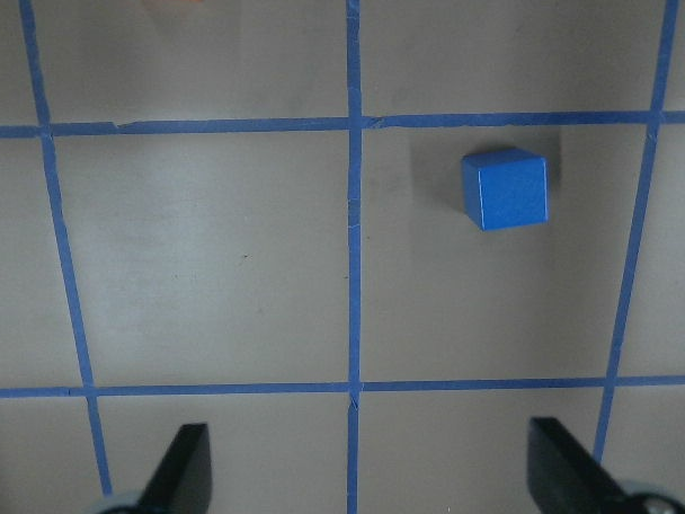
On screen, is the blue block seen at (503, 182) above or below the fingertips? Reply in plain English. In the photo, the blue block seen at (503, 182) is above the fingertips.
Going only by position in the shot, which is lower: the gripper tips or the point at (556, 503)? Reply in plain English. In the shot, the point at (556, 503) appears lower than the gripper tips.
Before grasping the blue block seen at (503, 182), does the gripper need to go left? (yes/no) No
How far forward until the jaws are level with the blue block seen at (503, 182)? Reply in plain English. Looking down the gripper's axis, the fingertips are behind the blue block seen at (503, 182) by 8.9 in.
